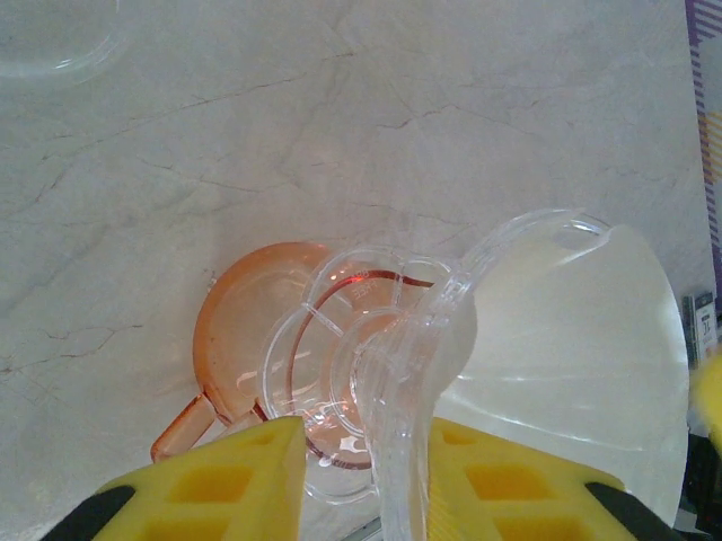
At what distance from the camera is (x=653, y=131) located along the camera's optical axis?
463mm

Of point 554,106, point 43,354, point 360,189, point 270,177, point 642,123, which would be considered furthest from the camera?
point 642,123

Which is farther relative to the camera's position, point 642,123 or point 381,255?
point 642,123

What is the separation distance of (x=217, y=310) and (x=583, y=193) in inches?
13.20

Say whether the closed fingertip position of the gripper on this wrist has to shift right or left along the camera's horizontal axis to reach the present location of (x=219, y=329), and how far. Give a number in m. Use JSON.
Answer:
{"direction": "left", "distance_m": 0.068}

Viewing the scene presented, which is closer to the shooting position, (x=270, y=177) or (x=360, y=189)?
(x=270, y=177)

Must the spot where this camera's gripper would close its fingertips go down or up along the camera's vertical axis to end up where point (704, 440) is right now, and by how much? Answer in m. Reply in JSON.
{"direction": "down", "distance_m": 0.099}

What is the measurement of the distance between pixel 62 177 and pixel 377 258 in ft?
0.546

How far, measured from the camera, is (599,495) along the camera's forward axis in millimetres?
60

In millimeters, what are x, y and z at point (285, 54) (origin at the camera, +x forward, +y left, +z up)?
(244, 38, 120)

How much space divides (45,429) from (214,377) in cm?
7.1

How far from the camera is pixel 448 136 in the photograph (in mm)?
307

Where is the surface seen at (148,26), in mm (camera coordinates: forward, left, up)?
(207, 97, 116)

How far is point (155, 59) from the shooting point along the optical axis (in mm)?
208

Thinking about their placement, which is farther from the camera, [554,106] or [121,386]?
[554,106]

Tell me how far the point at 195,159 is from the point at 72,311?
89mm

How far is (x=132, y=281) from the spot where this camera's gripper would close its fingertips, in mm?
153

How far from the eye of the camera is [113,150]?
0.652 ft

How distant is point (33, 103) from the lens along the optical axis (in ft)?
0.601

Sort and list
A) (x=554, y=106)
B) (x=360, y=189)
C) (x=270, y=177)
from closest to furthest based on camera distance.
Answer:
(x=270, y=177) < (x=360, y=189) < (x=554, y=106)

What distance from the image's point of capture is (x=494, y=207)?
330 mm

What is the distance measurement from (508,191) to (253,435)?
1.008 feet

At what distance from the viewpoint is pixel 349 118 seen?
26.5cm

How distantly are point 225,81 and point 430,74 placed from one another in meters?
0.143

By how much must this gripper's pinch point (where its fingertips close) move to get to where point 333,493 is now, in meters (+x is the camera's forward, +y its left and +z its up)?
(0.162, 0.013, -0.093)

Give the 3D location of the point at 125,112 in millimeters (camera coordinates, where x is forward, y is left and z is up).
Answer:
(201, 105, 73)

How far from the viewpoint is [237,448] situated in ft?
0.245
